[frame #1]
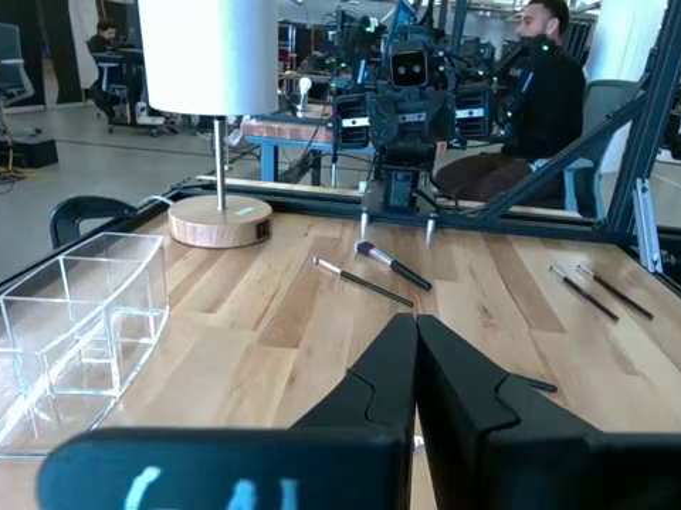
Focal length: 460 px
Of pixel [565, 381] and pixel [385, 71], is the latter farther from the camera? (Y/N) Y
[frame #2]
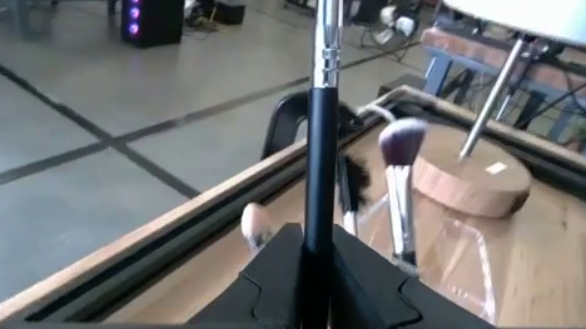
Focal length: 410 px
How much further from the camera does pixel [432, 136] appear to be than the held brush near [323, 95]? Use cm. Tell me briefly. Around 37.1 centimeters deeper.
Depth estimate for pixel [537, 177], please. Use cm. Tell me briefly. About 51.0 centimeters.
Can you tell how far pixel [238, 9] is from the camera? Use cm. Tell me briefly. 431.0 centimeters.
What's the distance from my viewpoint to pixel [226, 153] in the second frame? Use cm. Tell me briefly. Roughly 210.5 centimeters.
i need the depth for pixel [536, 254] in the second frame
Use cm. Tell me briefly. About 36.2 centimeters.
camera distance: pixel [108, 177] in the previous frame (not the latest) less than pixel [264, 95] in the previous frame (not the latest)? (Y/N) N
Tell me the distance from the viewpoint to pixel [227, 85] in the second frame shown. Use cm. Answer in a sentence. I'd say 294.1 centimeters.
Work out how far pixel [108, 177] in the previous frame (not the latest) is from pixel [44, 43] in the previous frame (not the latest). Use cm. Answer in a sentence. I'd say 182.1 centimeters.
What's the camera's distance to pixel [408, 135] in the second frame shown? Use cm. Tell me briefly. Estimated at 22.0 centimeters.
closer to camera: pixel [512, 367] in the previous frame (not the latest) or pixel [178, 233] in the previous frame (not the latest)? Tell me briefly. Going with pixel [512, 367] in the previous frame (not the latest).
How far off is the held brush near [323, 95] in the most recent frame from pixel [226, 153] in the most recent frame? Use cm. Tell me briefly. approx 205.1 centimeters
